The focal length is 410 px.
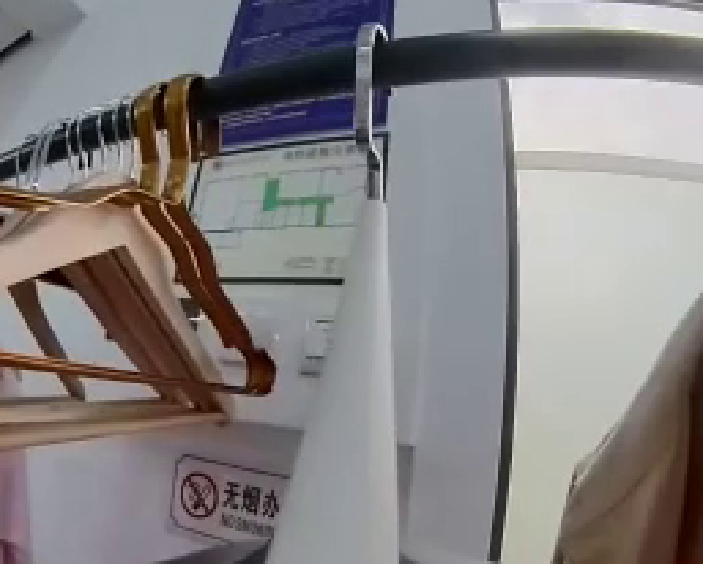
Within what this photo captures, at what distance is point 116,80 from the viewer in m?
0.827

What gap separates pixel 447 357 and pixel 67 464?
0.667 meters

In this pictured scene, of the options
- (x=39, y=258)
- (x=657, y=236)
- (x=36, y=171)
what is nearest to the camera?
(x=39, y=258)

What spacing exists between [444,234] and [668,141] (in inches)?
28.15

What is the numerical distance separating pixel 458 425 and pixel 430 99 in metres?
0.429

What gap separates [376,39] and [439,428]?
37.5cm

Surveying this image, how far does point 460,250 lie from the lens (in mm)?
487

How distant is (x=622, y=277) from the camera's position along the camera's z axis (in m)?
0.739

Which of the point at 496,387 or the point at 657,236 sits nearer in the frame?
the point at 496,387

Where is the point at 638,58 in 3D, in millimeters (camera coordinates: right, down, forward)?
(134, -106, 166)

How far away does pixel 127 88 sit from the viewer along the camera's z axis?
2.613ft

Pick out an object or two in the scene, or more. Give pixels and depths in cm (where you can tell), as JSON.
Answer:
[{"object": "white clothes hanger", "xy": [332, 436]}, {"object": "coat rack", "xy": [641, 58], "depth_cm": 16.6}]

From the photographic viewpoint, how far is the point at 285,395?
47.3cm

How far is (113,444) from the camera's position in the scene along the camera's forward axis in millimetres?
569

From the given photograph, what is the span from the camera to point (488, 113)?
1.760ft

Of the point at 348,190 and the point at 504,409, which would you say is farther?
the point at 348,190

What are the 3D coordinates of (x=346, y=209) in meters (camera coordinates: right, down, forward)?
(-0.006, -0.093, 0.529)

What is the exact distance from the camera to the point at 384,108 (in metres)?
0.572
